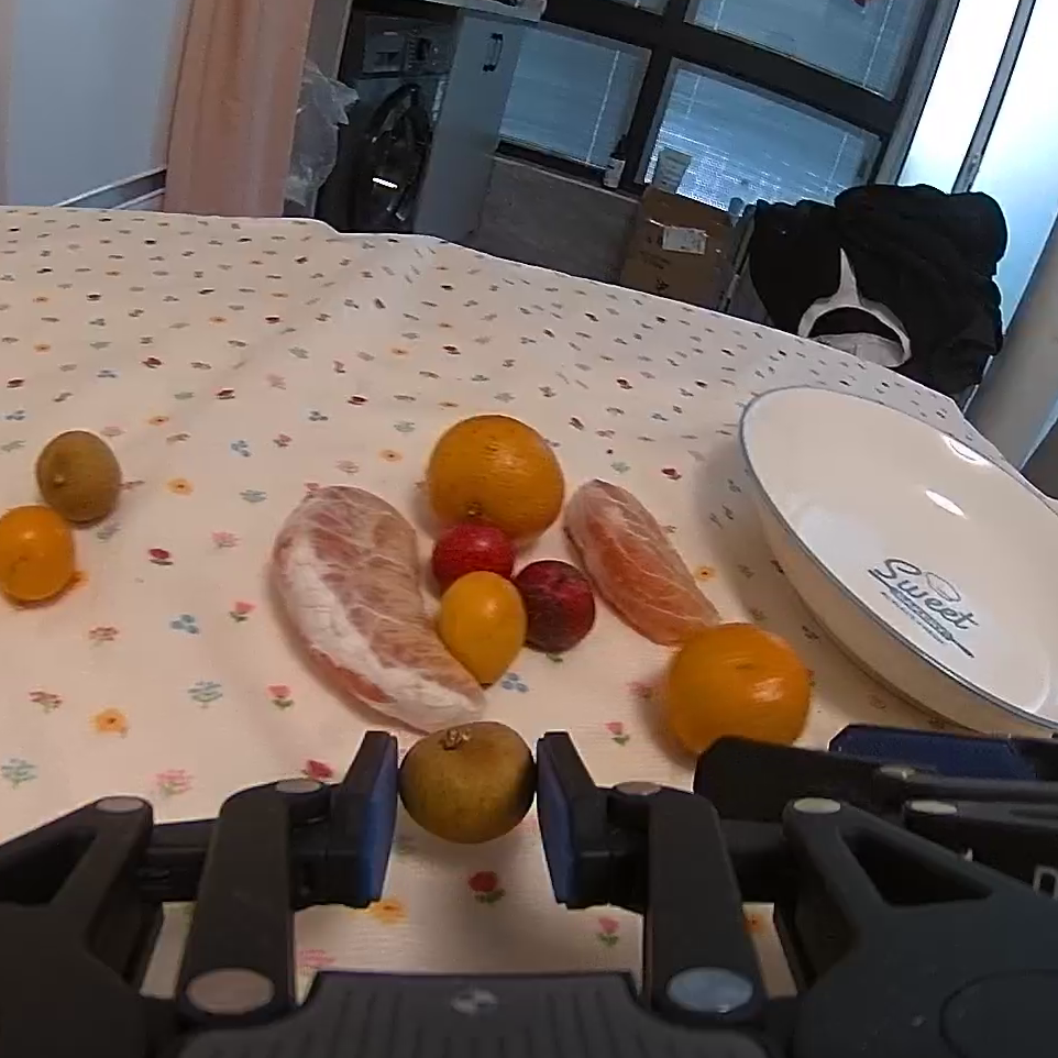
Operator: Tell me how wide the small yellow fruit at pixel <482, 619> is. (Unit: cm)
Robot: 2.4
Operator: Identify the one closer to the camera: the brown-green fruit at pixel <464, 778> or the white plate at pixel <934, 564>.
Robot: brown-green fruit
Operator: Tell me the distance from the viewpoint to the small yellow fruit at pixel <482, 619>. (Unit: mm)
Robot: 212
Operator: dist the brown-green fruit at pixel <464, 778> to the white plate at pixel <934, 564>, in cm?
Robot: 27.9
